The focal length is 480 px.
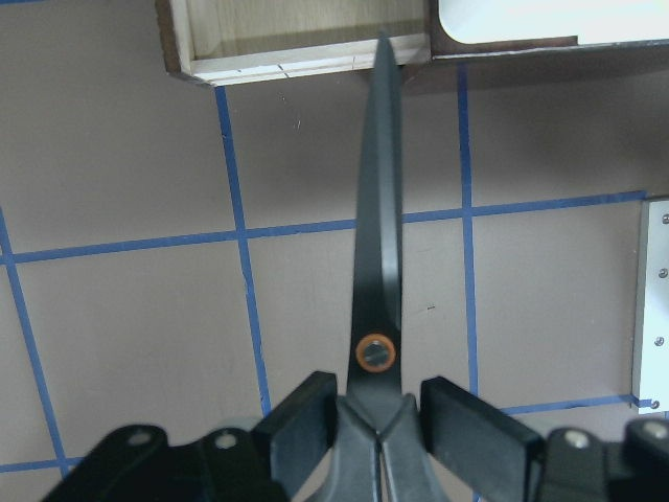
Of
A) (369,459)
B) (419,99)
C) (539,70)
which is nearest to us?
(369,459)

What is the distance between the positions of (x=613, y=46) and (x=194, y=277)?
0.410 m

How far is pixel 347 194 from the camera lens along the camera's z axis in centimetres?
50.0

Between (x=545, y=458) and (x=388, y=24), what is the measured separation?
345 millimetres

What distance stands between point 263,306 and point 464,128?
27.9 centimetres

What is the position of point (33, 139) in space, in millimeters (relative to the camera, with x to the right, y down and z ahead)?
(-299, -108, 472)

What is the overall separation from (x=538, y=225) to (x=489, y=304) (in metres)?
0.100

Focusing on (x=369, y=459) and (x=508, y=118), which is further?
(x=508, y=118)

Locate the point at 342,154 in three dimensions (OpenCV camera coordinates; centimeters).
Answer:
(0.3, -9.8, 49.3)

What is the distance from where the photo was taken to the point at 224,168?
0.488 meters

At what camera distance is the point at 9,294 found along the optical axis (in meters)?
0.497

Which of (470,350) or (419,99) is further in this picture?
(470,350)

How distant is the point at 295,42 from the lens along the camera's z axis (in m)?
0.367

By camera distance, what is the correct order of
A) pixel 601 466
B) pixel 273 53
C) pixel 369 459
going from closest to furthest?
pixel 601 466 → pixel 369 459 → pixel 273 53

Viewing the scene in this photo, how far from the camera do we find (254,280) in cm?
51.0

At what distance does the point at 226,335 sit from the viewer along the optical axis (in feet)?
1.699

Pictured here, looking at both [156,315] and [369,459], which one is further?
[156,315]

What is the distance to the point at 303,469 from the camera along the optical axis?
0.392ft

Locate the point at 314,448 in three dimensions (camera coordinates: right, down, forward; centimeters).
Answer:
(-0.7, 5.2, 12.6)

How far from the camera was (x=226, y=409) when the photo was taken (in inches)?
20.97

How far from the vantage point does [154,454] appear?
9.5 centimetres

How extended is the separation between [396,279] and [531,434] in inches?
2.13

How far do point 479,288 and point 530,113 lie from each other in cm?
18.9
